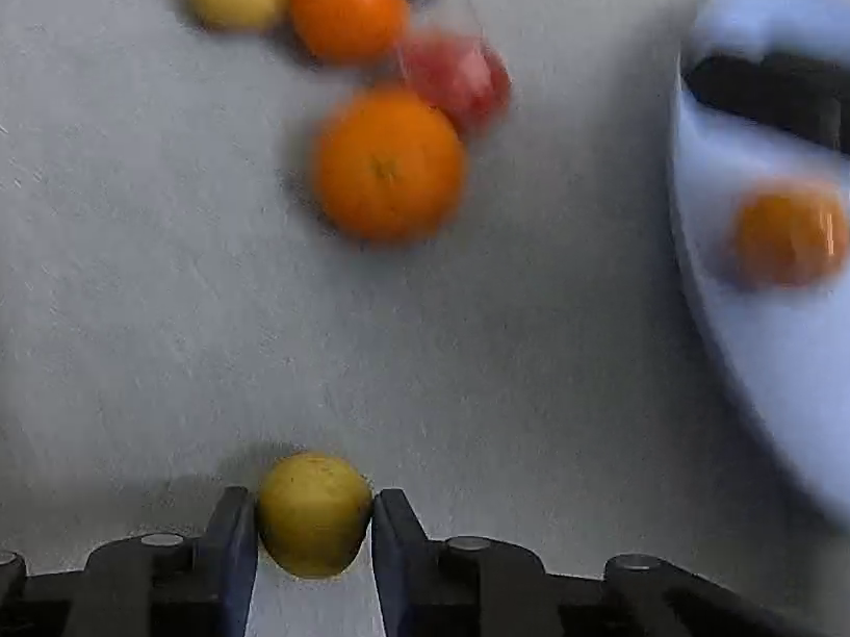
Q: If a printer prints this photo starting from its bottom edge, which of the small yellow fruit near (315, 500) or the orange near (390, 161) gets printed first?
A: the small yellow fruit
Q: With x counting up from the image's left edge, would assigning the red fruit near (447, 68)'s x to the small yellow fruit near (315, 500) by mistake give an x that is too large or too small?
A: too large
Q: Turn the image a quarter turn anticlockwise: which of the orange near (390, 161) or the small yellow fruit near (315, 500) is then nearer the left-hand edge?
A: the orange
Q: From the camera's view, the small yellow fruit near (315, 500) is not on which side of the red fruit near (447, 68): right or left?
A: right
